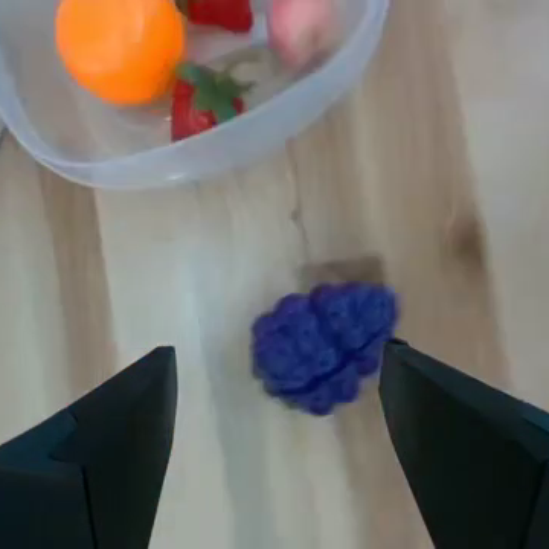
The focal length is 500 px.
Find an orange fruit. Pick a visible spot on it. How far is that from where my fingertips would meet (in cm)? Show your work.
Where the fingertips would meet: at (274, 365), depth: about 11.0 cm
Orange fruit: at (121, 40), depth: about 19.2 cm
Ahead = object depth - fingertip depth = 19.2 - 11.0 = 8.2 cm
Right of the fingertips: about -5.2 cm
Down from the fingertips: about -11.2 cm
Total distance = sqrt(ahead^2 + right^2 + down^2) = sqrt(8.2^2 + (-5.2)^2 + (-11.2)^2) = 14.8 cm
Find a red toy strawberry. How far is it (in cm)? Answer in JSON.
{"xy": [209, 104], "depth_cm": 20.0}
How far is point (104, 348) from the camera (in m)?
0.246
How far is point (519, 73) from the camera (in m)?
0.211
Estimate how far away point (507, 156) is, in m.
0.212
